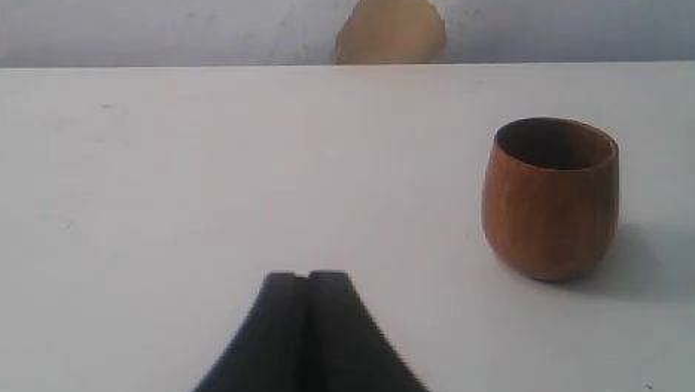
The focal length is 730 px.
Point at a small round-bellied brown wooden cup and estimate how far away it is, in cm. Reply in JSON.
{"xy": [552, 181], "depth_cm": 37.7}
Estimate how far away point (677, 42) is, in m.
0.692
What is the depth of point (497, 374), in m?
0.363
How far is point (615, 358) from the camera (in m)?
0.370
